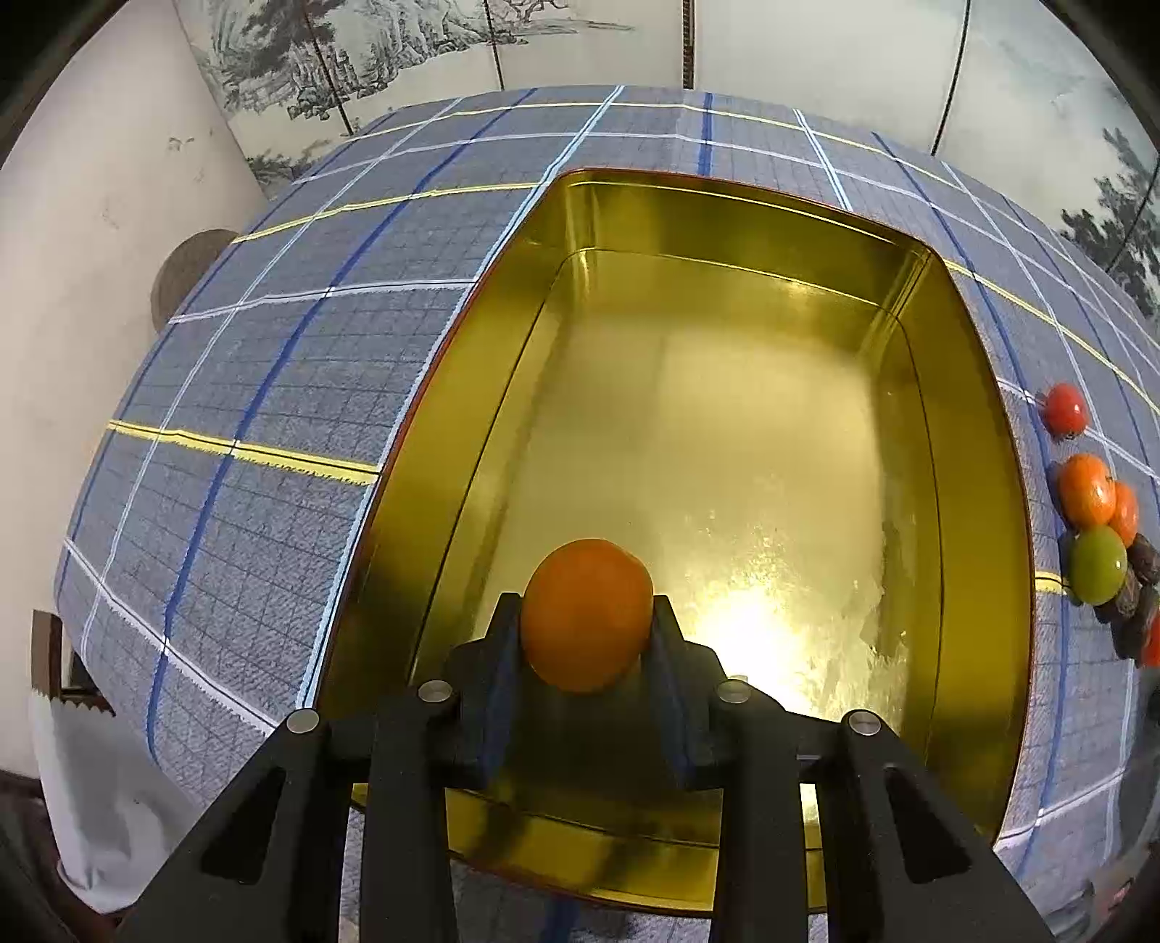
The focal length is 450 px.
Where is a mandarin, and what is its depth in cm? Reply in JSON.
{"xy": [586, 614], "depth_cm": 9.8}
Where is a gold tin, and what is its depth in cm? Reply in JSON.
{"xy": [726, 218], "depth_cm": 15.5}
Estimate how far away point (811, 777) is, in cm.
6.2
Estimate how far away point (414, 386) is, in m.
0.18
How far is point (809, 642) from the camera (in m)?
0.12
